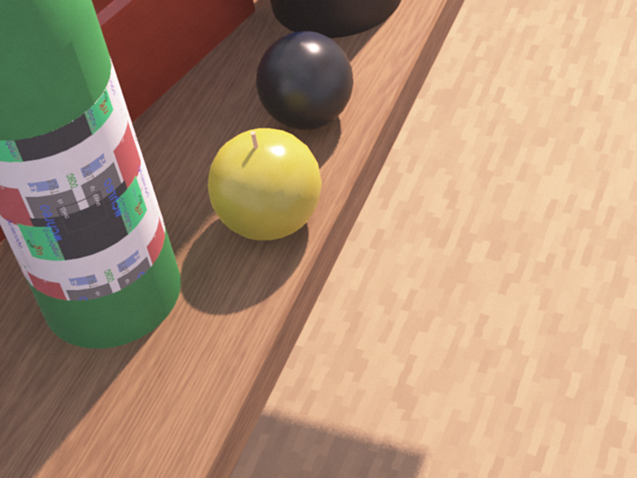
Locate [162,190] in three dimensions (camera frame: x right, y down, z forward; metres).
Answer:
(-0.091, -0.028, 0.725)

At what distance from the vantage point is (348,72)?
71.7 cm

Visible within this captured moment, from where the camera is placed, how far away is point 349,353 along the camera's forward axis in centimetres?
148.0

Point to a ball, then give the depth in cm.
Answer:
(304, 80), 70.2 cm

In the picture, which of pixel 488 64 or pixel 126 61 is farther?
pixel 488 64

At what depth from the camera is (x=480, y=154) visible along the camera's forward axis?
1672 mm

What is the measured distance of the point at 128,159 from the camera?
0.59m

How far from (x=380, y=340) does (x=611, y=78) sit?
1.773 feet

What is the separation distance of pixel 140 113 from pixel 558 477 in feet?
2.46

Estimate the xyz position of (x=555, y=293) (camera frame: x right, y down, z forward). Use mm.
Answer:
(283, 65, 1500)

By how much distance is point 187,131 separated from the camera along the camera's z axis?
756 millimetres

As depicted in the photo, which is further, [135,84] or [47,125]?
[135,84]

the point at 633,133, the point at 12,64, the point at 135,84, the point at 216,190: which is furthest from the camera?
the point at 633,133

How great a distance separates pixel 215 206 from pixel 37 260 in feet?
0.34

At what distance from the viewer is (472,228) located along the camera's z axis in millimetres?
1587

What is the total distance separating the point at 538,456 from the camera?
135.5 cm

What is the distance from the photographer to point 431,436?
1.39 m

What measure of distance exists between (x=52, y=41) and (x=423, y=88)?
4.233 ft
